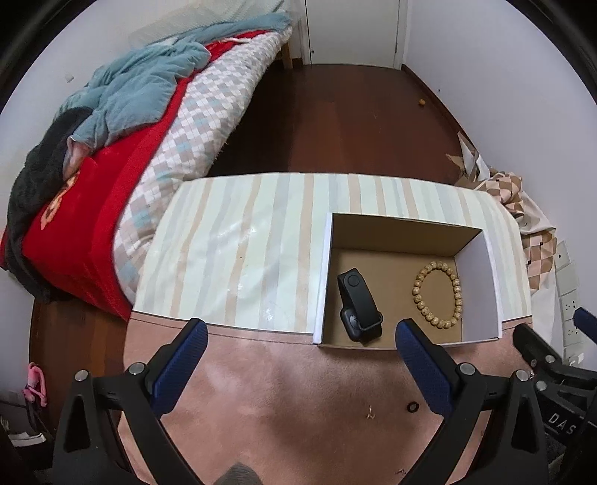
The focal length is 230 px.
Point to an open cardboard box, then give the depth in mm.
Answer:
(324, 284), 183 mm

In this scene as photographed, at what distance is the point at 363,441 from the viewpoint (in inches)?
6.88

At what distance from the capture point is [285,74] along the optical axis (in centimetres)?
149.0

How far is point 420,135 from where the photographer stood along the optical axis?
1022 millimetres

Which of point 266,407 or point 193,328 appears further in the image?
point 266,407

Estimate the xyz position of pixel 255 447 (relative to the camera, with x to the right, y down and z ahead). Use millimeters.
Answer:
(-49, 211, 179)

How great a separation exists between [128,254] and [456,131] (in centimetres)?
158.7

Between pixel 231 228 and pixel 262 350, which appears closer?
pixel 262 350

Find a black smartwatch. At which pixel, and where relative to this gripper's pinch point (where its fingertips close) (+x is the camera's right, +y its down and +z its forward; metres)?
(358, 302), offset (0.051, 0.008, 0.062)

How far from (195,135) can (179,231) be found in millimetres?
243

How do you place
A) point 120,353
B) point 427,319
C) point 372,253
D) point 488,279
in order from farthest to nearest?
1. point 120,353
2. point 372,253
3. point 427,319
4. point 488,279

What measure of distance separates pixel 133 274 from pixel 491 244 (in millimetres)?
545

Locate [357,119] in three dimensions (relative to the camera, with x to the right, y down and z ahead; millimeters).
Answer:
(320, -749, 1097)

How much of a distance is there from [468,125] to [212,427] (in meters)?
1.551

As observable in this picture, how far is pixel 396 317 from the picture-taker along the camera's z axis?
231mm

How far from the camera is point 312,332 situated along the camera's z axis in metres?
0.234

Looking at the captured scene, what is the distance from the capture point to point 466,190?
0.972ft

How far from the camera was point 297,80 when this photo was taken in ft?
4.591

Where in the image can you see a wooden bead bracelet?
[417,295]

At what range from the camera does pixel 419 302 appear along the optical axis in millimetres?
230
